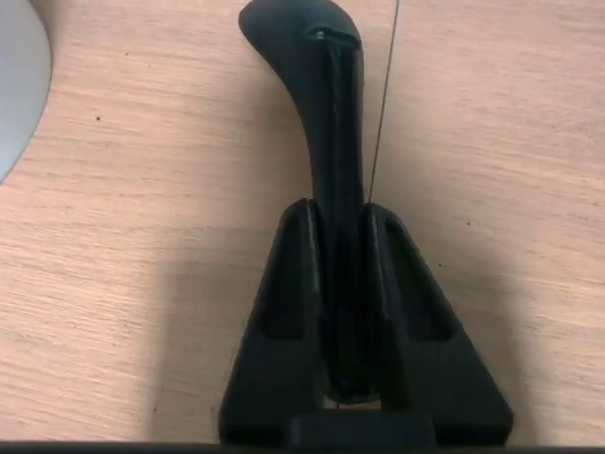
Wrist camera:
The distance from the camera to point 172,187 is 16.2cm.
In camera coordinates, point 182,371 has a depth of 13.5cm.
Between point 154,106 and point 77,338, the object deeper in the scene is point 154,106.
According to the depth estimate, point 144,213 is 15.8cm from the camera.
